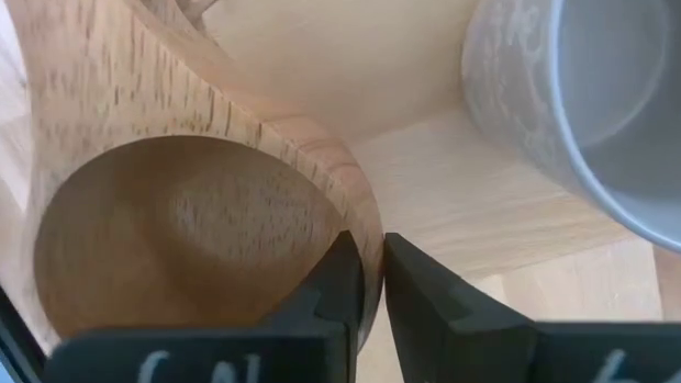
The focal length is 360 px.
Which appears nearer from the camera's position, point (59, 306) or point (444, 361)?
point (444, 361)

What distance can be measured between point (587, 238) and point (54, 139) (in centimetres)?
26.4

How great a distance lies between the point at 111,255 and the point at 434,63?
152 millimetres

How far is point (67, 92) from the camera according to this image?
0.077 metres

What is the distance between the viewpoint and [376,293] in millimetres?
94

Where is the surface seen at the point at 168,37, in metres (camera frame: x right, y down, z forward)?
(-0.037, -0.033, 0.076)

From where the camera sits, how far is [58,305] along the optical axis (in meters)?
0.093

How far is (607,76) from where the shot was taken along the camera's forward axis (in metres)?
0.162

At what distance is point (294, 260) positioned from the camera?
130 mm

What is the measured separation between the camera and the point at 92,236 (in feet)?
0.332

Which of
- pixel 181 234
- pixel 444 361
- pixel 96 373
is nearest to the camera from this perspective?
pixel 96 373

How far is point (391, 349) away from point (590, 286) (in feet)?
0.449

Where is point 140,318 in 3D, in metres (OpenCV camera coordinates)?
(-0.065, 0.041, 0.114)

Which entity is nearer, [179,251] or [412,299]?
[412,299]

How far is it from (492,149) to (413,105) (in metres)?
0.045

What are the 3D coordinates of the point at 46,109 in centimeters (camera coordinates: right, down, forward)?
(-6.5, -1.8, 7.8)

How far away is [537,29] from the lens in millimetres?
92

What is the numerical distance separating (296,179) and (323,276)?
0.166 ft

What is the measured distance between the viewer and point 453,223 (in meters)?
0.186

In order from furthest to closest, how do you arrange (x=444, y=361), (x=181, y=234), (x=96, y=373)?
(x=181, y=234), (x=444, y=361), (x=96, y=373)

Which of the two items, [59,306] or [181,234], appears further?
[181,234]

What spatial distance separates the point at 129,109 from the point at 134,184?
0.037m

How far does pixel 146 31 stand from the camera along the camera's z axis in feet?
0.237
